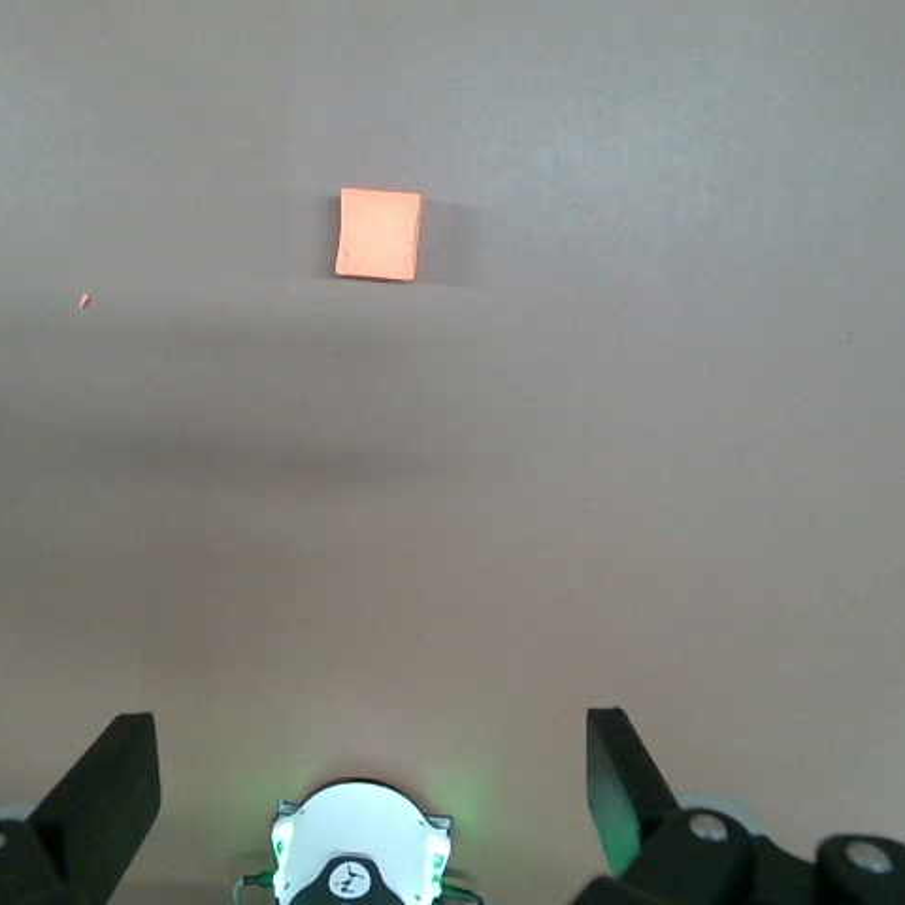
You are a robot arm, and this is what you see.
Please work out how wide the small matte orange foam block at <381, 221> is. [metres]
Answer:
That'd be about 0.057 metres.
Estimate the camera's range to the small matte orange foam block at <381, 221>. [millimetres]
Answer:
Depth: 545 millimetres.
